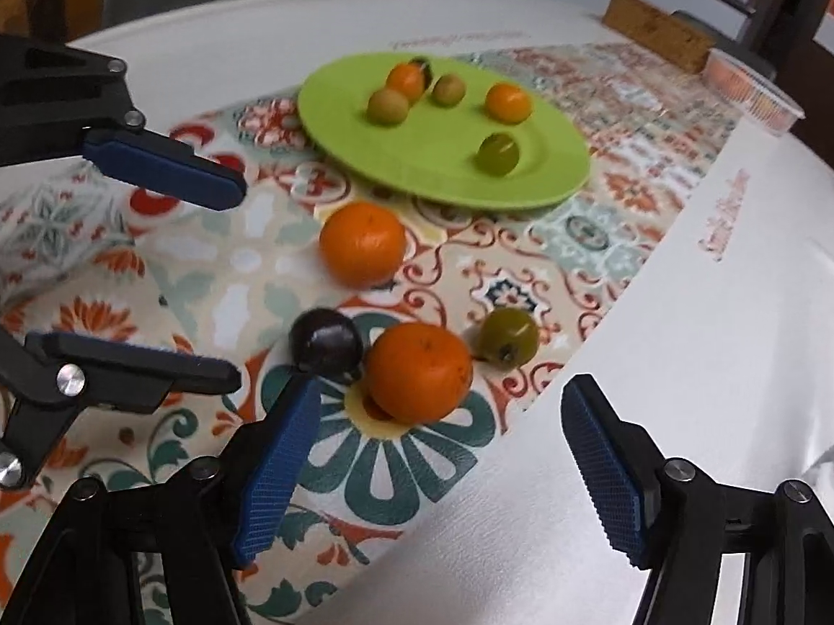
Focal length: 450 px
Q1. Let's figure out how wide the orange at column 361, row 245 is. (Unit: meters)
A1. 0.040

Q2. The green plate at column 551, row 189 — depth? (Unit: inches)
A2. 10.7

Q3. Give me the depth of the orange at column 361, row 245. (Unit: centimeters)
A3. 18.8

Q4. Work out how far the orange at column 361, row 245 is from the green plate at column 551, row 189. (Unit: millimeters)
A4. 138

